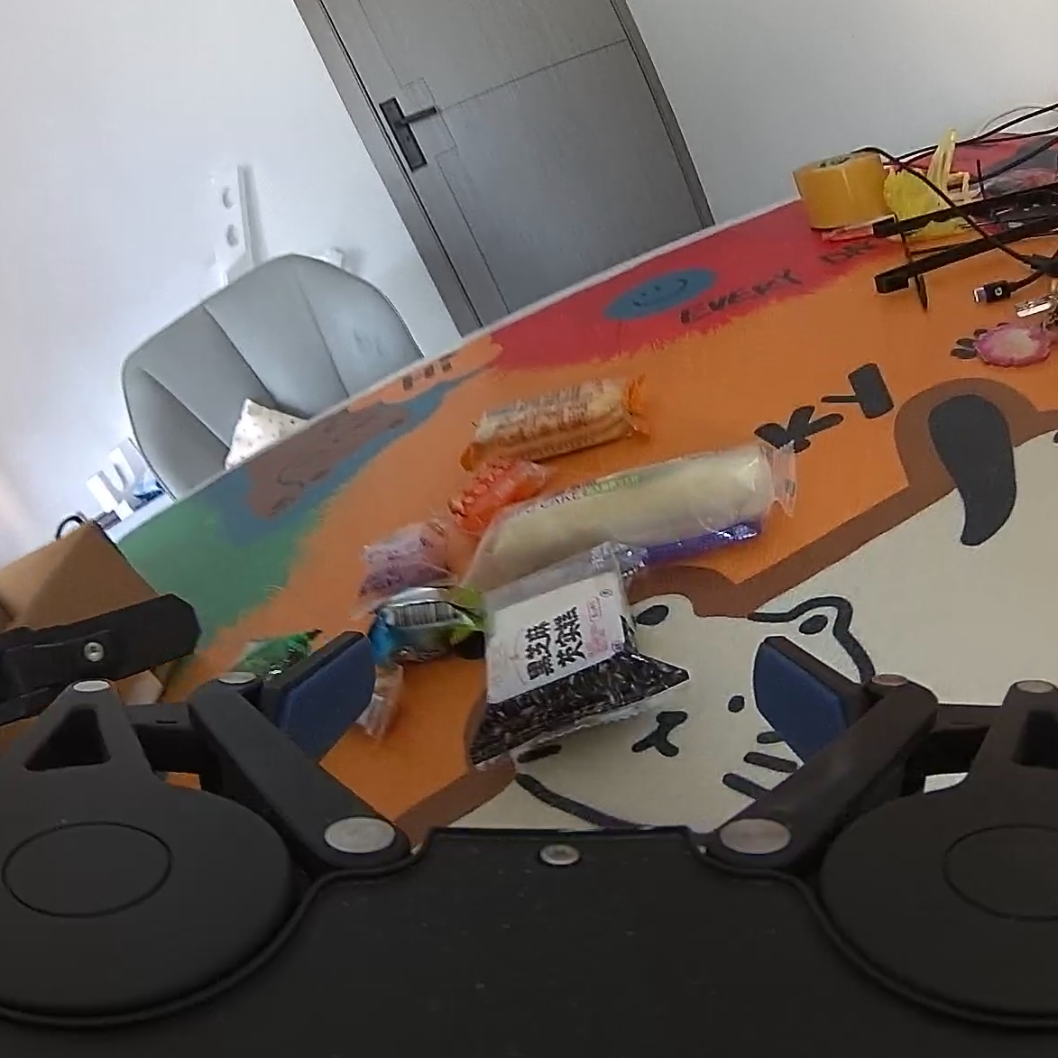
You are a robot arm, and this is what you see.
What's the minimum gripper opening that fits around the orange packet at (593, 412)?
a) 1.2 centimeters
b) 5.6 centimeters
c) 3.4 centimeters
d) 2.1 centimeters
c
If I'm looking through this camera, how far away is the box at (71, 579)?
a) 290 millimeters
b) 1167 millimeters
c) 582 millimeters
a
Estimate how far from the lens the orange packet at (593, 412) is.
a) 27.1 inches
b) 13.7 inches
b
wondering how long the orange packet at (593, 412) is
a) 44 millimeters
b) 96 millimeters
b
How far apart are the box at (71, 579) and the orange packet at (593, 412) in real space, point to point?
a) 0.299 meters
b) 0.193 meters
a
